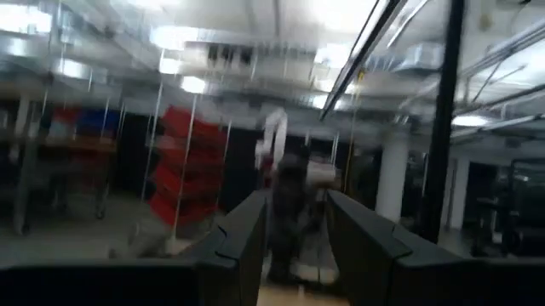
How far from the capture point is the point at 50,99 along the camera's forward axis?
3.679m

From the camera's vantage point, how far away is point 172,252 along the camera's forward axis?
2.697ft

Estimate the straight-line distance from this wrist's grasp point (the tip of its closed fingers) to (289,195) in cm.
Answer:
47.9

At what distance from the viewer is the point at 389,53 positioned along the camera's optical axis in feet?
11.234

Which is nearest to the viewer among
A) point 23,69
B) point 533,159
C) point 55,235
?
point 55,235

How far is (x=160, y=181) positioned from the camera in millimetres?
3241

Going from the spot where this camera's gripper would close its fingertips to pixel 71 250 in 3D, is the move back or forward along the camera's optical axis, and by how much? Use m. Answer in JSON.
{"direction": "forward", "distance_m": 2.483}

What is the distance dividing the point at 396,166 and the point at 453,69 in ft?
12.918

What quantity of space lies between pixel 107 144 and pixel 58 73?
44.58 inches

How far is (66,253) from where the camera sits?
2.502m

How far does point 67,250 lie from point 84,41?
9.166 ft

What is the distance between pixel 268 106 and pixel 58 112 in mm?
2931

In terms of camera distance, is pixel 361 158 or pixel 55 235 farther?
pixel 361 158

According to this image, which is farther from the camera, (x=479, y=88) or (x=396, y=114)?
(x=396, y=114)

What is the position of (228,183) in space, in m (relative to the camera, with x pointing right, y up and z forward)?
(-0.703, -0.418, 4.229)

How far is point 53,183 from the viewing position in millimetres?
3559

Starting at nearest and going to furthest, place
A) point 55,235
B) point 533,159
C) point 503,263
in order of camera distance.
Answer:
point 503,263 < point 55,235 < point 533,159

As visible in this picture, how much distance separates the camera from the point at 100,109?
3.885 meters

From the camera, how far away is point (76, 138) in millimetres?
3763

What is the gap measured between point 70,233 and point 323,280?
3.296 metres

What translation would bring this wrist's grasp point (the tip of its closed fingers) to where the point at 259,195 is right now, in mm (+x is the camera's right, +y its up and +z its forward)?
(-16, 4, -9)

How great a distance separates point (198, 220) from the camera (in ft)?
11.818

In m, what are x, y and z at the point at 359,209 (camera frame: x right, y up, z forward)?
(0.027, -0.017, 0.087)

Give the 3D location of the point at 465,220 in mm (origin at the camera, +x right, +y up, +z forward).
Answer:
(3031, -1030, 4336)

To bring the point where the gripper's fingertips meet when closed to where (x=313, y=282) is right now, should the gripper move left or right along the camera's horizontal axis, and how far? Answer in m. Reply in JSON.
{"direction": "right", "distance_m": 0.096}

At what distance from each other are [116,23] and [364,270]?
169.28 inches
